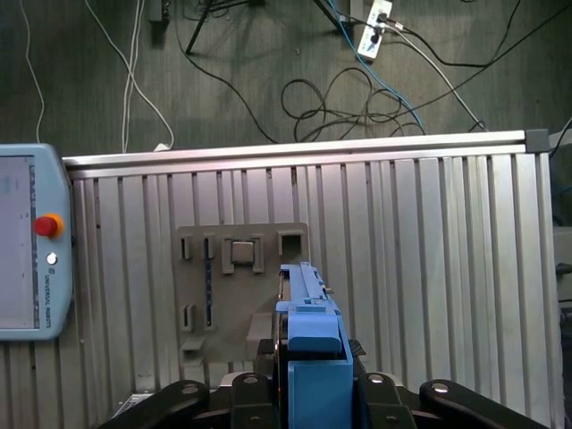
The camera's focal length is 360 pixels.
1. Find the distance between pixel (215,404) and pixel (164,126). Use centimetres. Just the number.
144.9
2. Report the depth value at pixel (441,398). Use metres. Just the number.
0.106
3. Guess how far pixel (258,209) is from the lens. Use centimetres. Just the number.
57.2
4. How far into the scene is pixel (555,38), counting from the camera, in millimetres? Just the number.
1427
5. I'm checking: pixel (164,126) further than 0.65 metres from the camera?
yes
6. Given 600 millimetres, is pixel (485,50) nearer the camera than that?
no
